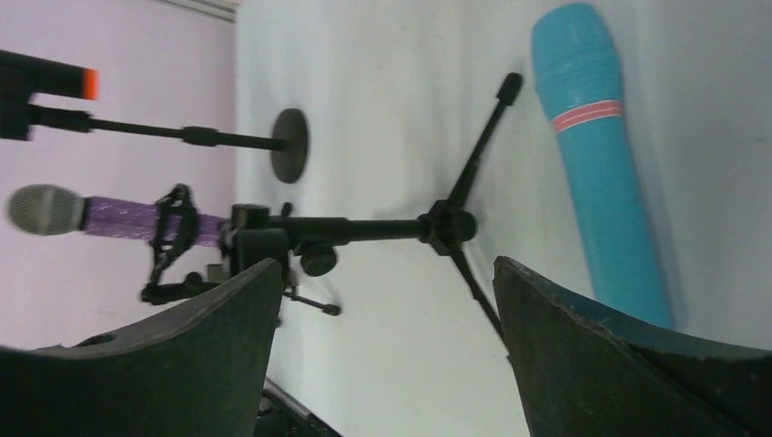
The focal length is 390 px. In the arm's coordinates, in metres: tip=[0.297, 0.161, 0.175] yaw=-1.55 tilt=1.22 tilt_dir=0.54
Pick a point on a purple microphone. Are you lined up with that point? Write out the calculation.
Purple microphone: pixel (49, 211)
Going straight down, the gripper lands at: (591, 257)
Offset right in the image ≈ -0.356 m
Offset up in the image ≈ 0.039 m
Image right, in the arm's axes = (cos(yaw), sin(yaw)) = (cos(-1.55), sin(-1.55)) = (0.021, -1.000)
Image up, in the arm's axes = (-sin(yaw), cos(yaw)) = (1.000, 0.021)
Move = offset right × image right + offset up × image up = -0.356 × (0.021, -1.000) + 0.039 × (1.000, 0.021) = (0.032, 0.357) m
New position = tip + move = (0.297, 0.161) + (0.032, 0.357) = (0.329, 0.518) m
Length of the move = √(0.032² + 0.357²) = 0.358 m
Lined up (within 0.02 m)? 0.358 ≥ 0.02, so no
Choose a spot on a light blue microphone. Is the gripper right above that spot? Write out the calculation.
Light blue microphone: pixel (577, 70)
Going straight down, the gripper lands at: (591, 257)
Offset right in the image ≈ 0.018 m (measured parallel to the ground, though from here the point appears left of the landing spot)
Offset up in the image ≈ 0.103 m
Image right, in the arm's axes = (cos(yaw), sin(yaw)) = (cos(-1.55), sin(-1.55)) = (0.021, -1.000)
Image up, in the arm's axes = (-sin(yaw), cos(yaw)) = (1.000, 0.021)
Move = offset right × image right + offset up × image up = 0.018 × (0.021, -1.000) + 0.103 × (1.000, 0.021) = (0.103, -0.016) m
New position = tip + move = (0.297, 0.161) + (0.103, -0.016) = (0.400, 0.145) m
Length of the move = √(0.103² + (-0.016)²) = 0.104 m
Lined up (within 0.02 m)? 0.104 ≥ 0.02, so no
